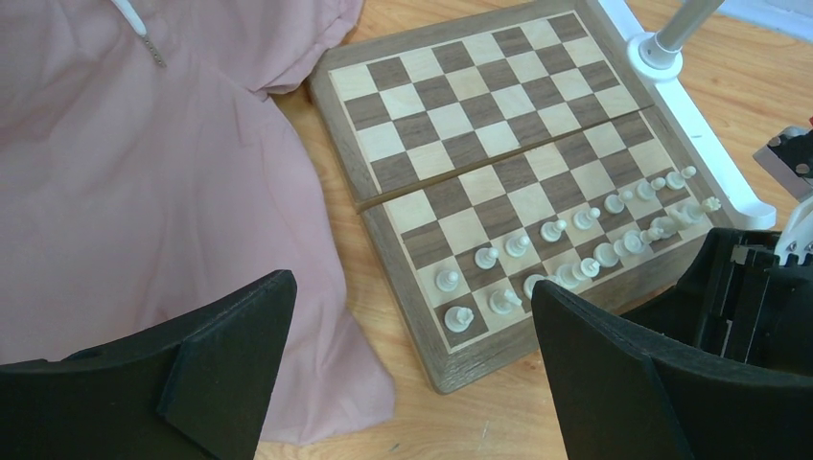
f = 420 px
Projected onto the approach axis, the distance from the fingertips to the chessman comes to one hundred fifty millimetres.
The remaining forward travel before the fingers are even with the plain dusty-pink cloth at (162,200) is seventy-nine millimetres.
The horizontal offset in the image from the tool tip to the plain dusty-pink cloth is one hundred forty-two millimetres to the left.
